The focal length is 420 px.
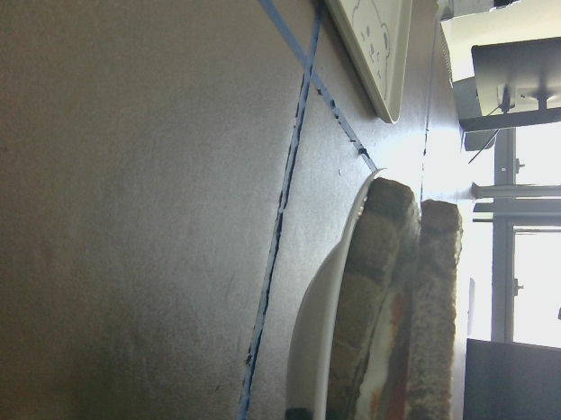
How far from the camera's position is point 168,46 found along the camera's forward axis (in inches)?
7.58

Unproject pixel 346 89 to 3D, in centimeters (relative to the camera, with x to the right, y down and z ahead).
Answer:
(6.2, -11.4, 39.6)

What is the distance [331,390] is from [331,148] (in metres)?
0.252

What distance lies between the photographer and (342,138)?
394mm

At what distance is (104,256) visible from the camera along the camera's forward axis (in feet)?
0.531

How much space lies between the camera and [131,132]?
0.174m

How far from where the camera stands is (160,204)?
0.189 meters

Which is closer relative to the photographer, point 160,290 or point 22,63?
point 22,63

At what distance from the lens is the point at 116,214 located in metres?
0.167

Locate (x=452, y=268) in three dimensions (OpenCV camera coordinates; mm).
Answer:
(65, 22, 158)

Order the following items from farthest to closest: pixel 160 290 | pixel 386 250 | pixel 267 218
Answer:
pixel 267 218 → pixel 160 290 → pixel 386 250

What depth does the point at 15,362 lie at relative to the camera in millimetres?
132

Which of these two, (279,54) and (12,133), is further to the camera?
(279,54)

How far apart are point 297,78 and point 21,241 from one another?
0.228 m

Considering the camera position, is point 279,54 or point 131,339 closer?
point 131,339

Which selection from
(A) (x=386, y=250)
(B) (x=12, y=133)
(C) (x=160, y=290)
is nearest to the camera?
(B) (x=12, y=133)

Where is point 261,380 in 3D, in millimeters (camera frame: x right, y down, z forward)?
(-12, 109, 267)

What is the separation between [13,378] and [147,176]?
8.8cm

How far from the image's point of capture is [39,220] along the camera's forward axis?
140 mm

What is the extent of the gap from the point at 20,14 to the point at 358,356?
0.162 meters

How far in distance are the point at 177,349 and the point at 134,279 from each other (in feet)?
0.150

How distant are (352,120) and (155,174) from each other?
271 millimetres

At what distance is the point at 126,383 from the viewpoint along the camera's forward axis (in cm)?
17.1
